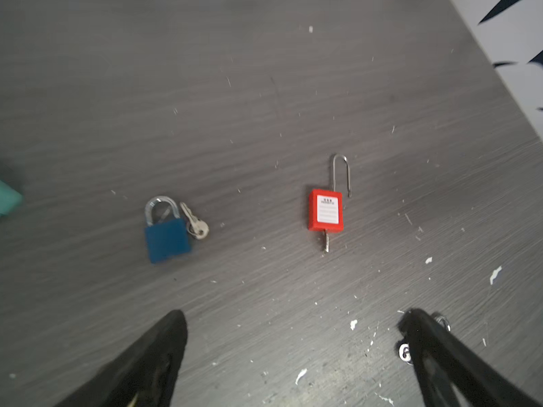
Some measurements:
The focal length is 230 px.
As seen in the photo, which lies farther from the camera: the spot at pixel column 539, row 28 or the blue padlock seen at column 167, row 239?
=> The spot at pixel column 539, row 28.
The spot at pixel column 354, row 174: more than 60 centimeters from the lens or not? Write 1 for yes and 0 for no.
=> 0
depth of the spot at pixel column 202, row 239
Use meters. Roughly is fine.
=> 0.26 meters.
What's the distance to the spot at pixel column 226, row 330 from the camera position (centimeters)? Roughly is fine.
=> 24 centimeters.
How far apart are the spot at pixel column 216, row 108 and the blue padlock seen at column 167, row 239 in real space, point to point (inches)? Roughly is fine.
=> 7 inches.
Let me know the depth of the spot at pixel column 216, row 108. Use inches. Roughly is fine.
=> 12 inches.
